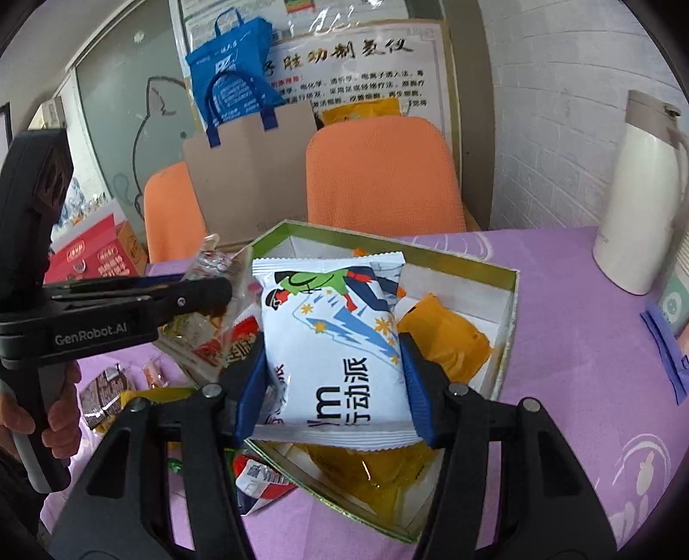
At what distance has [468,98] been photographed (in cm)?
66.5

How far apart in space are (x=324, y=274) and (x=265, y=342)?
3.9cm

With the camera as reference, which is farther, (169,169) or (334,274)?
(169,169)

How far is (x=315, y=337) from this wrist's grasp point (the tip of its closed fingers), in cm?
3.6

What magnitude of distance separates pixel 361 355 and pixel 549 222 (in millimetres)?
694

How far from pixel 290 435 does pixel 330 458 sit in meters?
0.07

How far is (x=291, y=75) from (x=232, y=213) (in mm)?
520

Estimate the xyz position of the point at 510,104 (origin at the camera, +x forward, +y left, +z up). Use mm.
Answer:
(539, -536, 500)

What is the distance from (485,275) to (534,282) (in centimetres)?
11.8

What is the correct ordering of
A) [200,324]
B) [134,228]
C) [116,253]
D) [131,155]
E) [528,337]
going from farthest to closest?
[134,228], [131,155], [116,253], [528,337], [200,324]

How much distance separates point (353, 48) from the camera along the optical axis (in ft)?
2.04

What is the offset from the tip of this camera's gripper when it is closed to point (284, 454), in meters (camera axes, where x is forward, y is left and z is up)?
(0.037, 0.038, -0.105)

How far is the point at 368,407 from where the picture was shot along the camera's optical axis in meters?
0.08

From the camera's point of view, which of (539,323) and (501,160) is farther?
(501,160)

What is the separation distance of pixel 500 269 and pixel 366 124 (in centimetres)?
49.1

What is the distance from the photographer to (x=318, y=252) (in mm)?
325

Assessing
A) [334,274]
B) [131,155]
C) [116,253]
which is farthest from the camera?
[131,155]

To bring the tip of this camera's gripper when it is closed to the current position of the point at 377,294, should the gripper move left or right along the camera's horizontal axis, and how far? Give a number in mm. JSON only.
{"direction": "right", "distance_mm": 18}

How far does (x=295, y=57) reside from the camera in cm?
66.8

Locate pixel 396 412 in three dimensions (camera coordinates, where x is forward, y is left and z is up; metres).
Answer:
(0.082, -0.023, -0.050)

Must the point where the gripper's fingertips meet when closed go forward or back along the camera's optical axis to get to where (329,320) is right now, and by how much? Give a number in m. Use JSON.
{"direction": "back", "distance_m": 0.029}

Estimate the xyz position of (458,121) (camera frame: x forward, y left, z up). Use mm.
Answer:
(734, -437, 518)

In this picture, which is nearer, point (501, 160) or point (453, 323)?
point (453, 323)

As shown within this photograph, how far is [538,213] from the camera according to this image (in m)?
0.55

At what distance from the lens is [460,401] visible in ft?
0.22

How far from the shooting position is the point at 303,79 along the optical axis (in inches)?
28.34

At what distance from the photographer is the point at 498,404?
6.8cm
